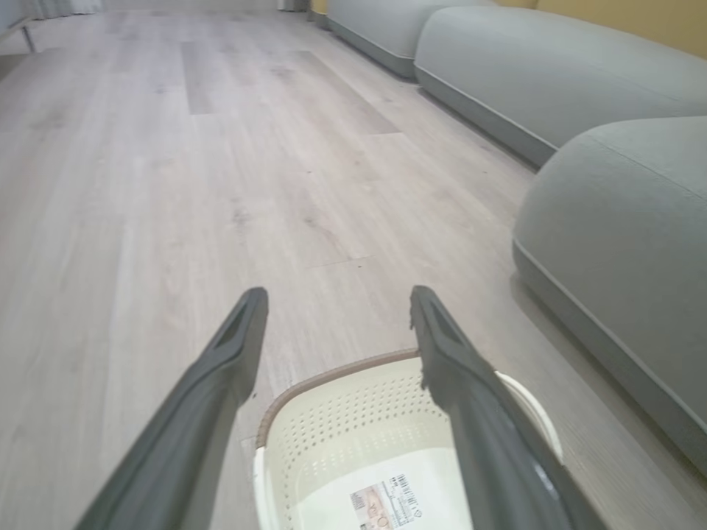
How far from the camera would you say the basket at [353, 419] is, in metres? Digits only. 0.503
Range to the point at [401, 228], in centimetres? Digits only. 91.8
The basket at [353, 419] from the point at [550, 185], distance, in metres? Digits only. 0.502
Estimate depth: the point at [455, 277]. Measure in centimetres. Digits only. 80.4
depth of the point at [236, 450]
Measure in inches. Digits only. 19.2
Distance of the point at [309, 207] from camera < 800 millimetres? no
